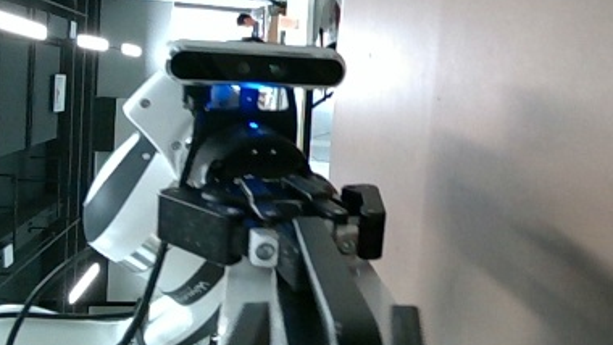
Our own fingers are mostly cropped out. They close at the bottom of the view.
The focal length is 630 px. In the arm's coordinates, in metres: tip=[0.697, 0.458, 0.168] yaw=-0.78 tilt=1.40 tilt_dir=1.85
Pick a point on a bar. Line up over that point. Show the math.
Bar: pixel (337, 289)
Spot straight below the gripper: (330, 340)
Offset right in the image ~ 0.011 m
Offset up in the image ~ 0.011 m
Image right, in the arm's axes = (cos(yaw), sin(yaw)) = (cos(-0.78), sin(-0.78)) = (0.711, -0.703)
Image up, in the arm's axes = (-sin(yaw), cos(yaw)) = (0.703, 0.711)
Move = offset right * image right + offset up * image up = 0.011 * (0.711, -0.703) + 0.011 * (0.703, 0.711) = (0.016, 0.000) m
Goal = tip + move = (0.697, 0.458) + (0.016, 0.000) = (0.713, 0.458) m
Length of the move = sqrt(0.016**2 + 0.000**2) = 0.016 m
Lined up before moving (within 0.02 m)? 0.016 < 0.02, so yes
